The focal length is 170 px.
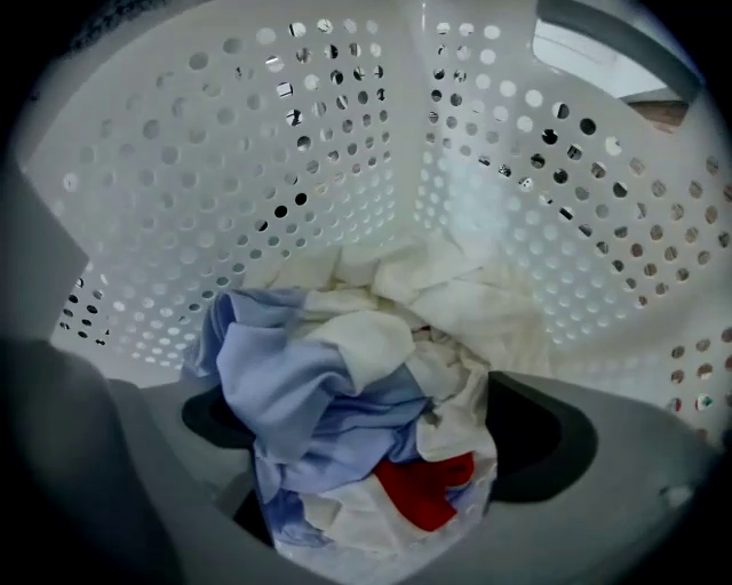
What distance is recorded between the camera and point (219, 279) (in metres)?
0.113

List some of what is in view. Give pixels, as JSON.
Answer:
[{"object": "basket wall", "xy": [342, 150]}]
